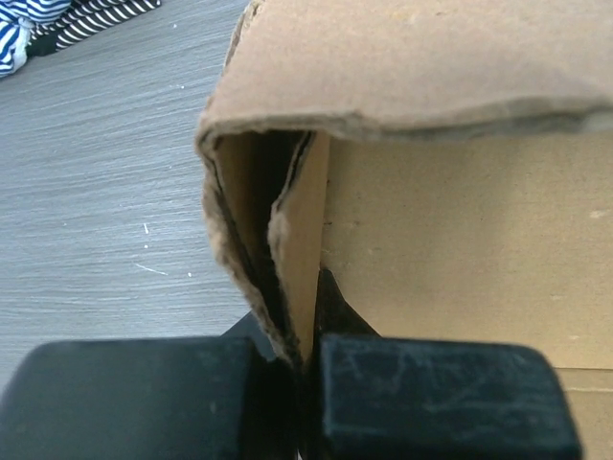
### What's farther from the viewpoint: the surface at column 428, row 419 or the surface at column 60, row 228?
The surface at column 60, row 228.

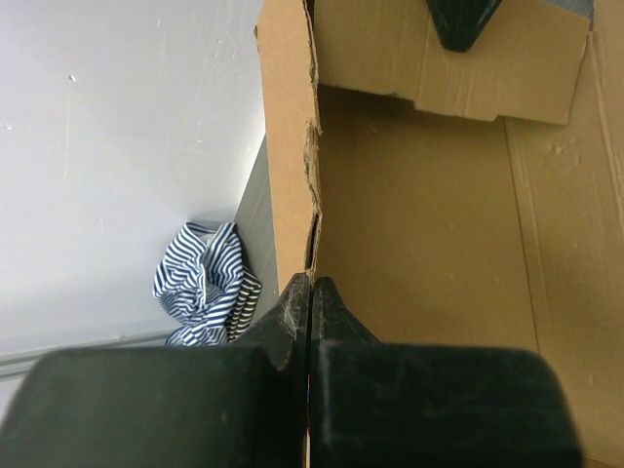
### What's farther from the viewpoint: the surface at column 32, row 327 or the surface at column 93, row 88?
The surface at column 32, row 327.

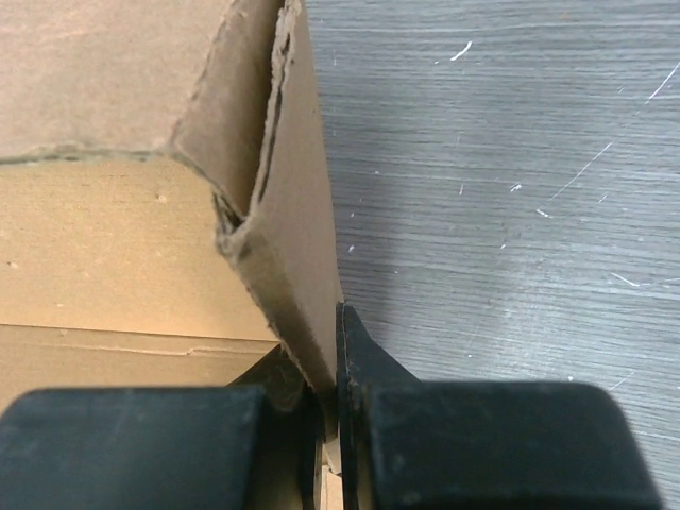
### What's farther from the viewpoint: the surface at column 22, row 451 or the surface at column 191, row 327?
The surface at column 191, row 327.

